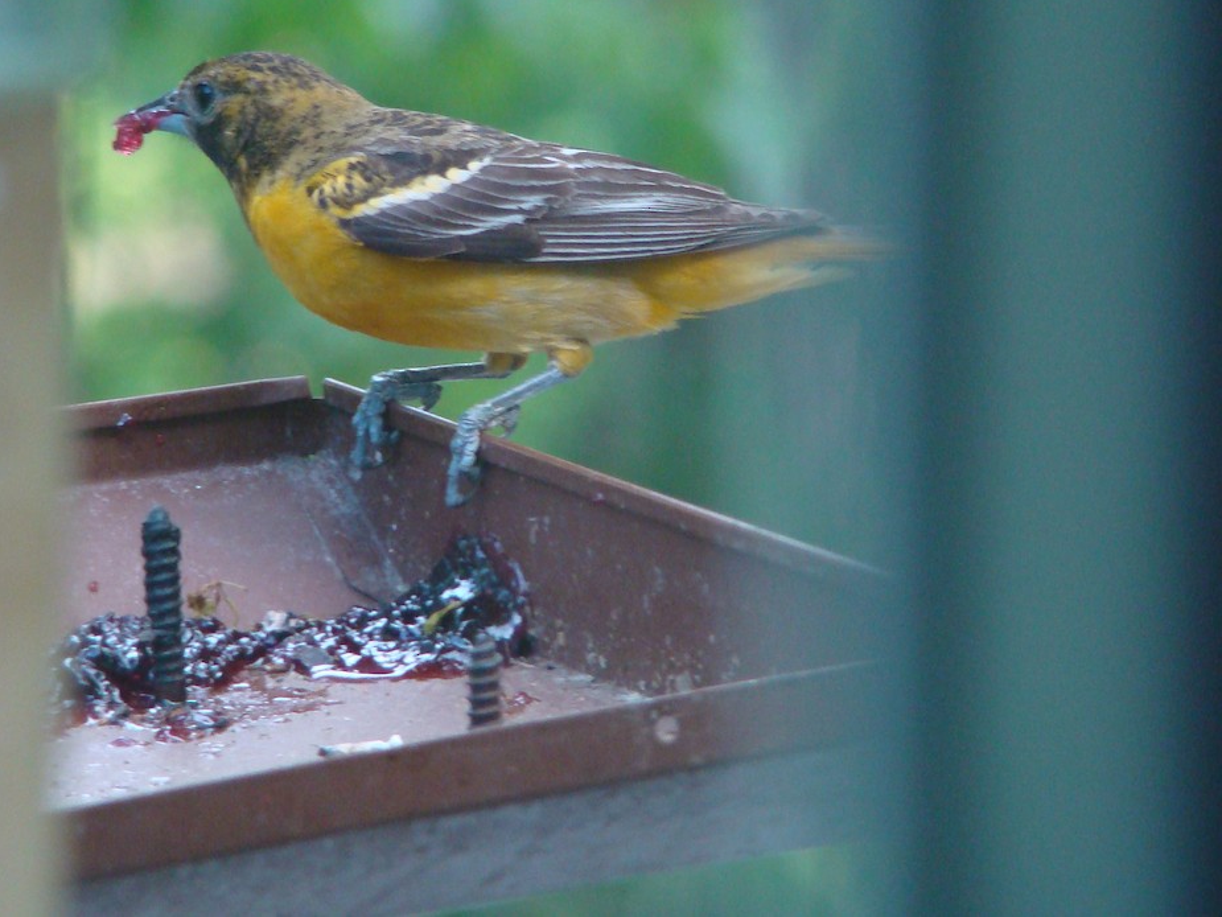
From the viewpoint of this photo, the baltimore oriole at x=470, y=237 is 27.8 inches away.
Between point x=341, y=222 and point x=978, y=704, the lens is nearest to point x=978, y=704.
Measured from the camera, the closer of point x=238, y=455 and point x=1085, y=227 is point x=1085, y=227.
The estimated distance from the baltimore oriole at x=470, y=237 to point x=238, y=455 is 4.1 inches.
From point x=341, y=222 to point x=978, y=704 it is 15.3 inches.
